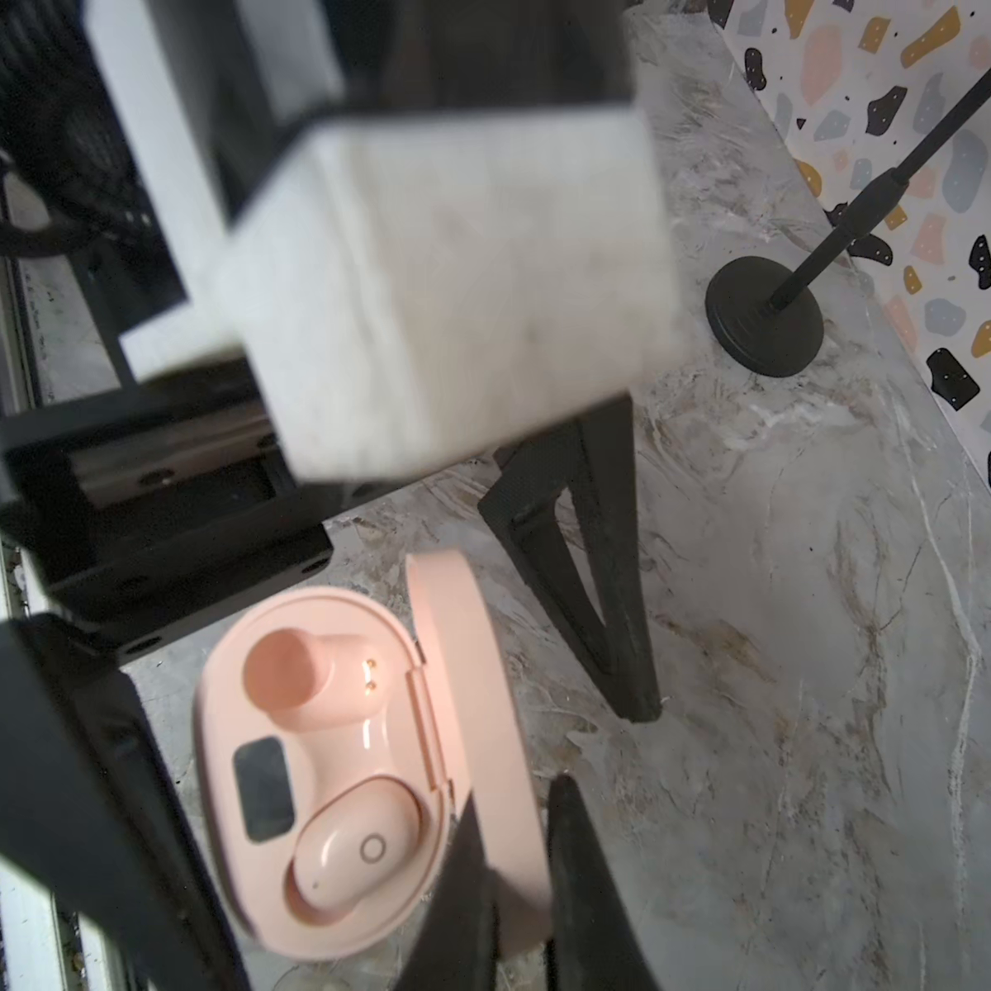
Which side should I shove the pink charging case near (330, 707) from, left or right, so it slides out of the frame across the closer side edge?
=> Right
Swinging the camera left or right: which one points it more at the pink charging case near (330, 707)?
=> Left
